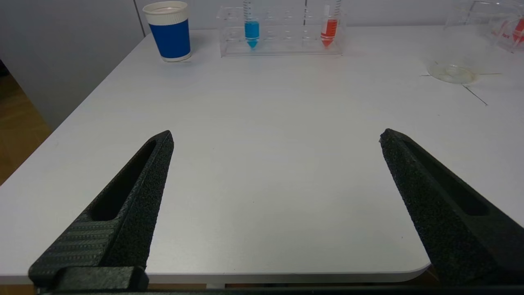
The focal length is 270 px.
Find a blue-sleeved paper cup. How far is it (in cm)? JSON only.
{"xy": [166, 13], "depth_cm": 44.0}
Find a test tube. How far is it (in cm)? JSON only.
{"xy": [251, 26], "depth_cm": 50.5}
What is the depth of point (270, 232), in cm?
23.2
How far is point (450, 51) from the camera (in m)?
0.504
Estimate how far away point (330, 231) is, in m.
0.230
